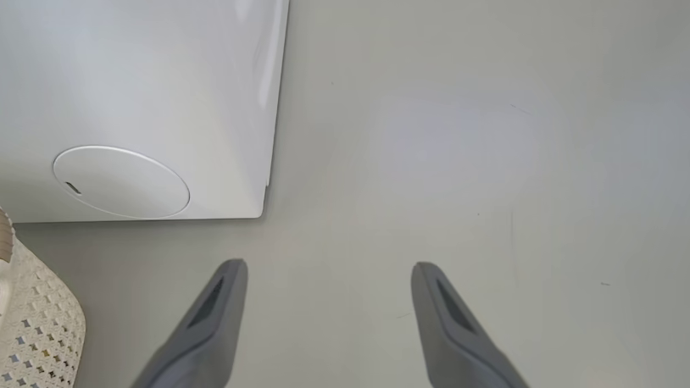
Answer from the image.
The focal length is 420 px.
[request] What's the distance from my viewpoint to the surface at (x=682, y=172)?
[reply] about 16.6 inches
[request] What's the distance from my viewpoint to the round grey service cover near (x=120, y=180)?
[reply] about 12.9 inches
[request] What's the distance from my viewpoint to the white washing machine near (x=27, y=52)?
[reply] about 8.6 inches
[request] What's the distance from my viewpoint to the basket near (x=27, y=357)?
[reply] about 9.9 inches
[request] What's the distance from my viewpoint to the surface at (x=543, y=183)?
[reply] about 16.4 inches
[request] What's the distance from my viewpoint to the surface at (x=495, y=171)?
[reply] about 16.8 inches
